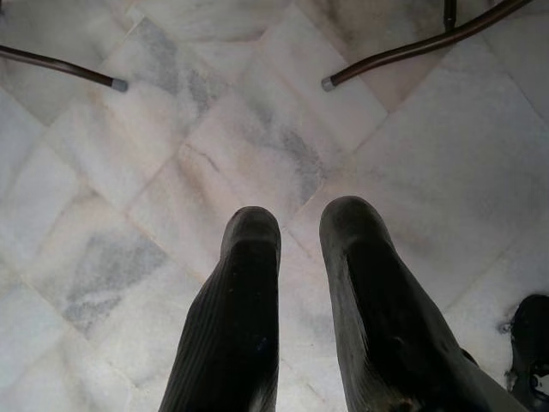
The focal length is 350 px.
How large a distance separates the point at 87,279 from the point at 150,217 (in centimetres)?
19.5

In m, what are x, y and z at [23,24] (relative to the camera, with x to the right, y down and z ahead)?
(-0.603, -0.436, 0.870)

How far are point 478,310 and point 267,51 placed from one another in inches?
25.59

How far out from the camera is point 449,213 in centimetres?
67.8

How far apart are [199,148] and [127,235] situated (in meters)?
0.243

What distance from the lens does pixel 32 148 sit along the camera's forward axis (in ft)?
2.747

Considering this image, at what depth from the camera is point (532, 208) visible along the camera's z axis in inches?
25.80

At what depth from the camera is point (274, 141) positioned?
2.426ft

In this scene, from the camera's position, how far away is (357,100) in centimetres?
71.9

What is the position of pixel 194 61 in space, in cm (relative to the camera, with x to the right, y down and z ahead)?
(-17.7, -31.4, 78.0)

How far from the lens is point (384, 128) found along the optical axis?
2.319ft

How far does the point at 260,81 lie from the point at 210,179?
22.9cm

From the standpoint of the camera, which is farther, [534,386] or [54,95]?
[54,95]

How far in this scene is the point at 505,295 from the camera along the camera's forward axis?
2.139ft

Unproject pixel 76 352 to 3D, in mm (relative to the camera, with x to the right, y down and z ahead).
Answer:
(-429, 314, 780)

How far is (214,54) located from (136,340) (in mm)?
628

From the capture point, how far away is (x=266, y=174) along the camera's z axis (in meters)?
0.737

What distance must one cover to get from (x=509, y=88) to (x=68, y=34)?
3.142 feet

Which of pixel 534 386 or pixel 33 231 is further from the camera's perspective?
pixel 33 231

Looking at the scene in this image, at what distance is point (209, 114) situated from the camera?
2.510ft
